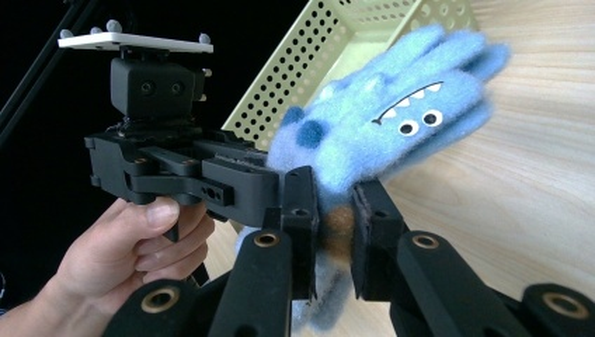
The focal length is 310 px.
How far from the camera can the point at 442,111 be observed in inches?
3.46

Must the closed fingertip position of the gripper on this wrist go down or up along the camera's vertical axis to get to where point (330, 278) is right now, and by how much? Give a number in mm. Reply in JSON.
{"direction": "down", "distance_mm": 28}

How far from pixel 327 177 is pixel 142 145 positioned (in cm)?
11.9

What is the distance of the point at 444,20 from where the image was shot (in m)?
0.259

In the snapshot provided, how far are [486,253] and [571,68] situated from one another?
5.73 inches

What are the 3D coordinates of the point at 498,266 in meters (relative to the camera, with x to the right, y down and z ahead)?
(0.126, 0.061, 0.189)

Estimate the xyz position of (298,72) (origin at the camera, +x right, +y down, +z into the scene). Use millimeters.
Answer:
(2, -135, 430)

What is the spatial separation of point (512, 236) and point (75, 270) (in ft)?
0.890

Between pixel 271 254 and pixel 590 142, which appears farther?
pixel 590 142

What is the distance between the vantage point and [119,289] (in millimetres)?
194

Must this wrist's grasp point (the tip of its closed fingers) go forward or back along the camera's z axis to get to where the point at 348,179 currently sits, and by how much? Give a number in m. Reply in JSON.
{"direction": "back", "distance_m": 0.017}

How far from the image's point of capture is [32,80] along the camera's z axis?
74.9 centimetres

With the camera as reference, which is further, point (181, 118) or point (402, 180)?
point (402, 180)

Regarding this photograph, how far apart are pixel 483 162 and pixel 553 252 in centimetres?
7.5

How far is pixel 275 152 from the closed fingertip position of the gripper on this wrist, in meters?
0.029

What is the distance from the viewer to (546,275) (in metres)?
0.171

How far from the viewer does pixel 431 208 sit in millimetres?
239

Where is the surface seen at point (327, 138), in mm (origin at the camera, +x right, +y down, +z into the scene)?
(11, -11, 111)

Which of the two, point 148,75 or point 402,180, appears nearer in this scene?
point 148,75

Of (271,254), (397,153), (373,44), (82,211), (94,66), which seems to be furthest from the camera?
(82,211)

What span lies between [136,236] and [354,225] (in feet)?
0.421

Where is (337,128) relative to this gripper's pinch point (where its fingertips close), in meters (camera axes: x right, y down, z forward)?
(0.006, -0.021, -0.001)

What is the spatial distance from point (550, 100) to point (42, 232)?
1.203m

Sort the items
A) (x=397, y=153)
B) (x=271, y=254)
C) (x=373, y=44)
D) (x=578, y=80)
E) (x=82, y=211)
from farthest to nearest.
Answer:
(x=82, y=211) → (x=373, y=44) → (x=578, y=80) → (x=397, y=153) → (x=271, y=254)

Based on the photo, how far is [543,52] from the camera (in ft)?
0.766

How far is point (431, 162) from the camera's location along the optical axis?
257 mm

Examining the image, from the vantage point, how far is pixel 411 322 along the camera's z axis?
0.066 metres
